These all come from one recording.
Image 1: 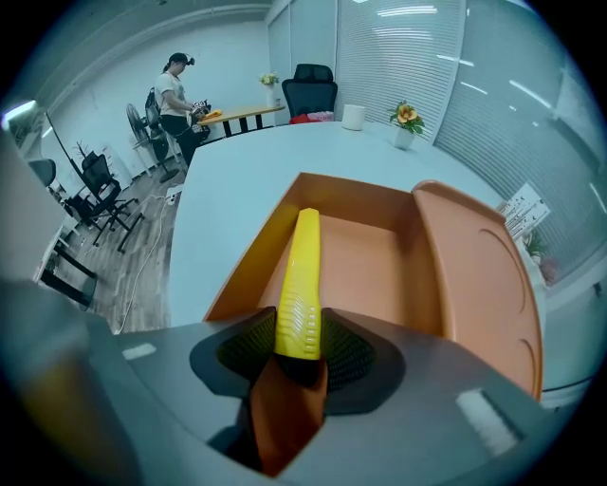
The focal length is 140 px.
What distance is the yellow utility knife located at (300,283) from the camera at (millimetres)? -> 109
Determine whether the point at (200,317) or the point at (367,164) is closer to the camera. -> point at (200,317)
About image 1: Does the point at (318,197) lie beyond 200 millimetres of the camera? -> No
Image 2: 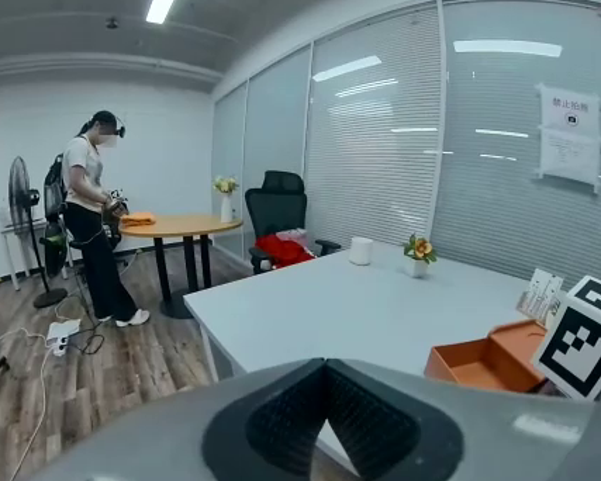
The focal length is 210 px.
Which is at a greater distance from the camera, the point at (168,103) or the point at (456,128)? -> point at (168,103)
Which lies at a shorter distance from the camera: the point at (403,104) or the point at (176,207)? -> point at (403,104)
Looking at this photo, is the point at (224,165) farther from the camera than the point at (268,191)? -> Yes
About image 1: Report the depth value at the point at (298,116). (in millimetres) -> 1047
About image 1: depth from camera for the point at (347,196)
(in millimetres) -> 144
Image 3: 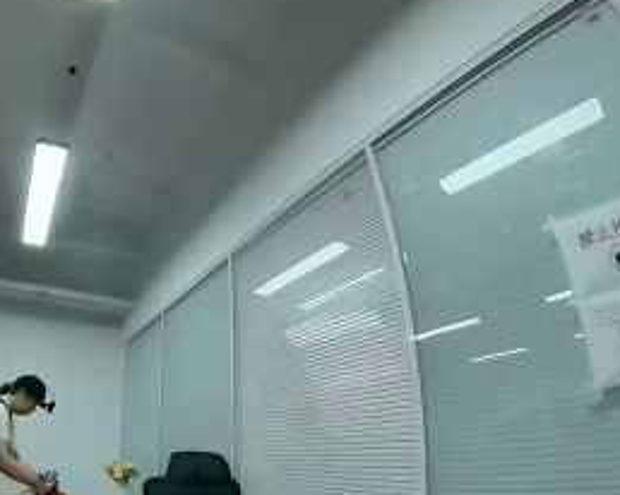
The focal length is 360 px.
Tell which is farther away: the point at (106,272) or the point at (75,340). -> point at (106,272)
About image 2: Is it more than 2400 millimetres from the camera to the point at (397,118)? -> No
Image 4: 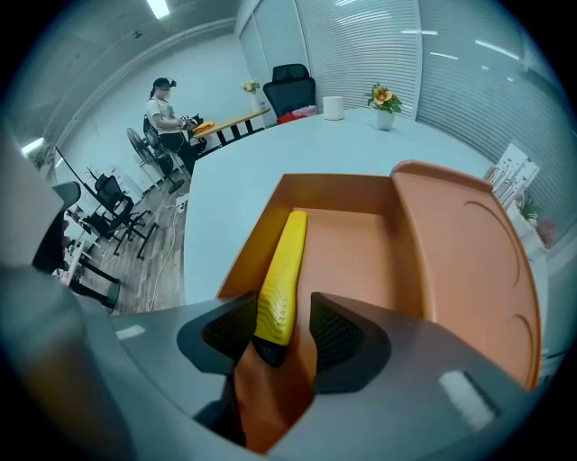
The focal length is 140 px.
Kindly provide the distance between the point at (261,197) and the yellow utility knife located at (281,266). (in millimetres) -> 133
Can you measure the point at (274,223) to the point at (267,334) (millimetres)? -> 107
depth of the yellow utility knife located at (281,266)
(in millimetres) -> 130
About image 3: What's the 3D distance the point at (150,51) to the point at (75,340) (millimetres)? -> 2883
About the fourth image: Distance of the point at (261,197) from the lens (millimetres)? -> 222
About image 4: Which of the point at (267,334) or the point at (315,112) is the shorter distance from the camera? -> point at (267,334)
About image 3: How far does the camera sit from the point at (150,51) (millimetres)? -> 2291
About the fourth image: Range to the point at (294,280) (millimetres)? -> 123
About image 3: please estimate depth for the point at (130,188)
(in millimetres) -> 3237
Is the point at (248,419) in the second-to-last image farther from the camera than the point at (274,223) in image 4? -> Yes
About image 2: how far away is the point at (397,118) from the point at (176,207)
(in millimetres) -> 3130
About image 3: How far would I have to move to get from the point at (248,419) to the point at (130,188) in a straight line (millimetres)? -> 2509
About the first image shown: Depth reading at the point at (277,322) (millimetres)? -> 99
